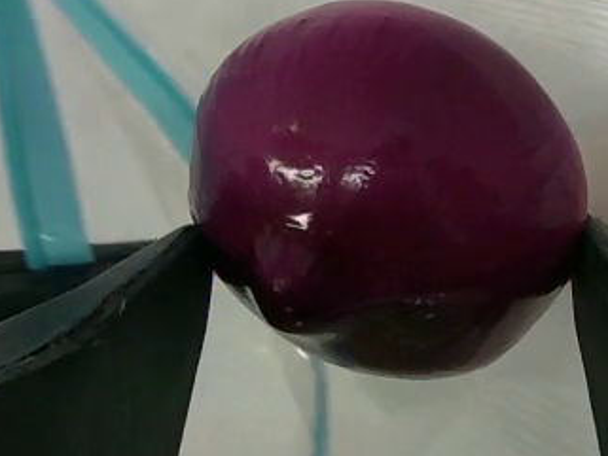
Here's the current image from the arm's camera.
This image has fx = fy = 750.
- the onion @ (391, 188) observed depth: 12 cm
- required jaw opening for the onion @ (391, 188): 7 cm
